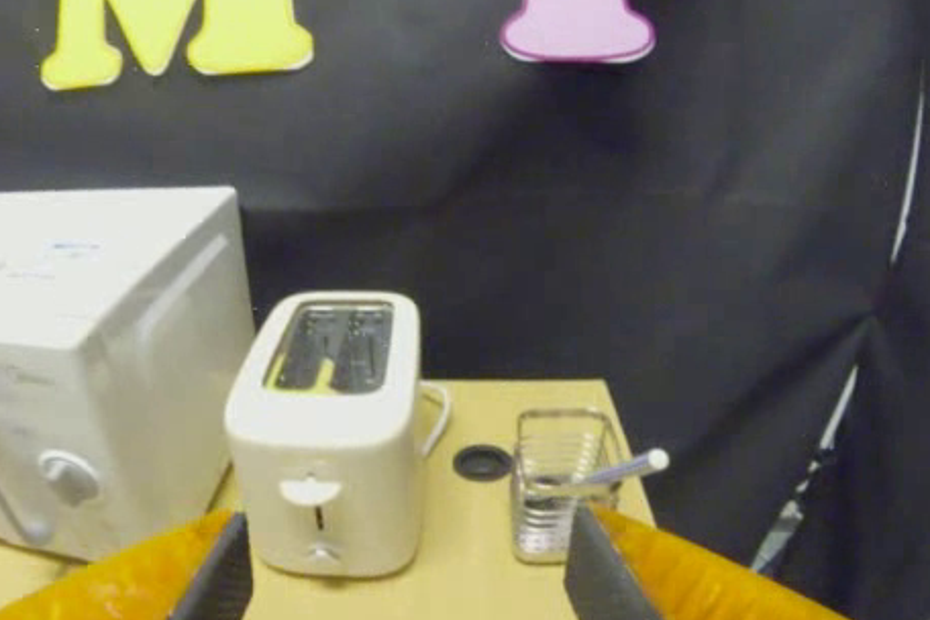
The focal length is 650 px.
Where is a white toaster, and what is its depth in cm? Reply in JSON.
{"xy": [323, 400], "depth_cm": 42.9}
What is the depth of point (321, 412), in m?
0.42
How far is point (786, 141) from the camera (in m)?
0.68
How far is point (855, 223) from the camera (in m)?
0.70
